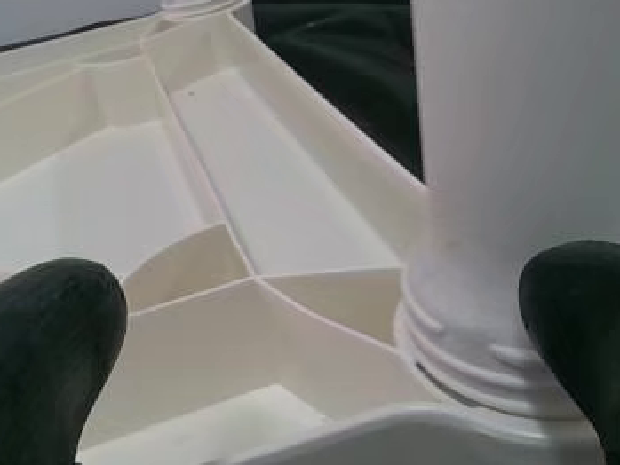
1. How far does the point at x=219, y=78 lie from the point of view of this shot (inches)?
about 14.1 in
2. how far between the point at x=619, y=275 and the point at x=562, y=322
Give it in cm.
about 1.1 cm
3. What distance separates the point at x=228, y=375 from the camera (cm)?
about 16.3 cm
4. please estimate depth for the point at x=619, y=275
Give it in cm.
about 8.7 cm
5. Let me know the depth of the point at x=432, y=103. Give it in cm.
about 11.4 cm
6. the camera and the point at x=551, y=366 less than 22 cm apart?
yes
